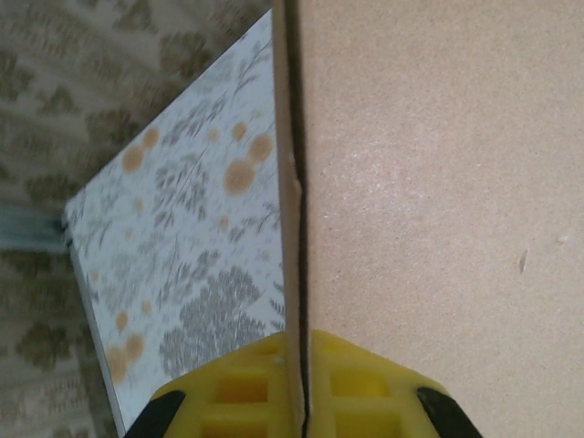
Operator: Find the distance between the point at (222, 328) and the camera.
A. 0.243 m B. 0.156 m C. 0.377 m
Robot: C. 0.377 m
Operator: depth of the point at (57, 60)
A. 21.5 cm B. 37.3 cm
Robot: B. 37.3 cm
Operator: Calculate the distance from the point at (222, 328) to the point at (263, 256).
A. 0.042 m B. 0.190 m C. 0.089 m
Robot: C. 0.089 m
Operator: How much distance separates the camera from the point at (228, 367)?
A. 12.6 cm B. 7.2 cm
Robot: B. 7.2 cm
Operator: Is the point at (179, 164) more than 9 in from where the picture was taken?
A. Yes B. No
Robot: A. Yes
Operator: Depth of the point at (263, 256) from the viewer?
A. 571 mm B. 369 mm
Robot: B. 369 mm
